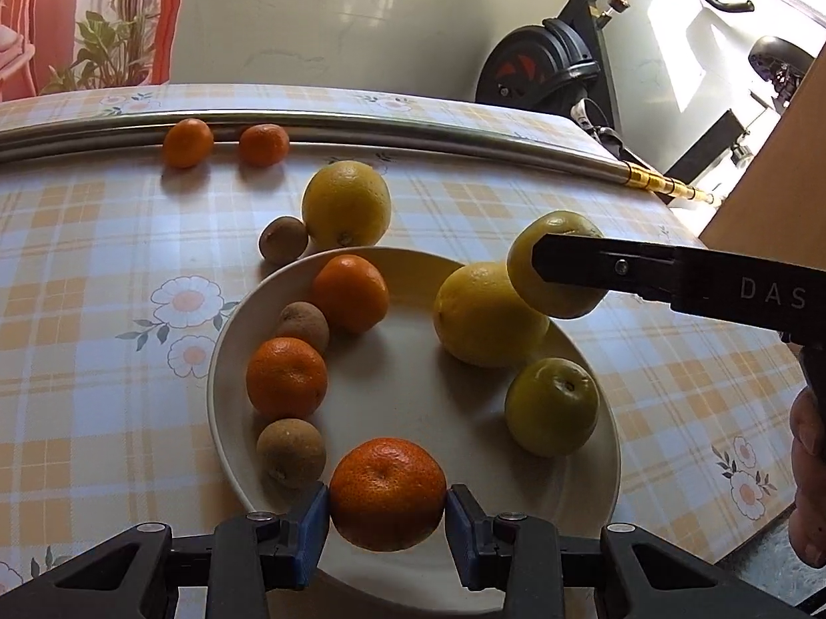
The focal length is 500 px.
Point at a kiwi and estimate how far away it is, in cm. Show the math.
Location: (282, 239)
Edge pixels: (259, 252), (306, 229)
Apparent size = sqrt((306 - 259)**2 + (252 - 229)**2) = 52 px
Physical size ~ 2.9 cm
Distance from the camera = focal length * physical size / apparent size = 500 * 2.9 / 52 = 27.9 cm
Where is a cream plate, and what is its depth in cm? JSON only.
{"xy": [604, 459], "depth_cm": 22.6}
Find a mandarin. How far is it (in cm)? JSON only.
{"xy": [387, 493], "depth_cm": 12.6}
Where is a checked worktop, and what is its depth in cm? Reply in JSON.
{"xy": [27, 326], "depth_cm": 21.2}
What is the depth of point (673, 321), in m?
0.36
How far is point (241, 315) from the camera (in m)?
0.22
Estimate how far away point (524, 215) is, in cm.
39.7
